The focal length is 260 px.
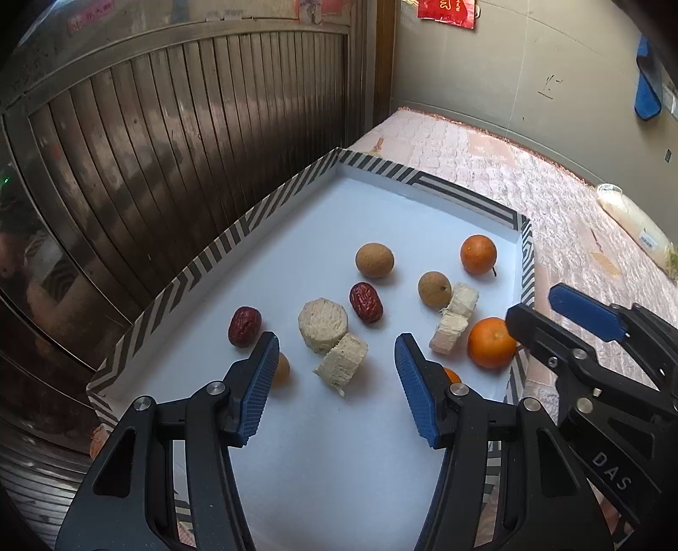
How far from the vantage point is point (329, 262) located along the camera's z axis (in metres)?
0.209

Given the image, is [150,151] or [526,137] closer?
[150,151]

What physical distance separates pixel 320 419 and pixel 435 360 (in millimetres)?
82

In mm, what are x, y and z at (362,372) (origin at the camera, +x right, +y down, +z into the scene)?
(17, 59, 153)

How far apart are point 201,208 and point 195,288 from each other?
16.7 cm

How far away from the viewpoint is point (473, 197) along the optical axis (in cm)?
22.6

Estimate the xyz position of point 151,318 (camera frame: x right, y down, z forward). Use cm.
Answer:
(-12.3, 2.8, 14.3)

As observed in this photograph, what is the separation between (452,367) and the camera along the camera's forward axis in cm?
15.3

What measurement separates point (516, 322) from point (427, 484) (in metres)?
0.102

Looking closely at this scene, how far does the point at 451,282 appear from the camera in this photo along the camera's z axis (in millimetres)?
196

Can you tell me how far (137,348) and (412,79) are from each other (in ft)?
2.829

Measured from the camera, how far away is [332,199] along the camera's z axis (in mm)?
263

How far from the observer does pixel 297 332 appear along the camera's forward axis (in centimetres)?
17.1

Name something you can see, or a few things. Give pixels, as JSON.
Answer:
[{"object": "longan", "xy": [282, 369]}]

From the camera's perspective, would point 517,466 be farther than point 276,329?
No

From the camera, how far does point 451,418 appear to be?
67mm

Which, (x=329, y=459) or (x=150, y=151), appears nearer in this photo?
(x=329, y=459)

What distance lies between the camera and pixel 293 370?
0.154 metres
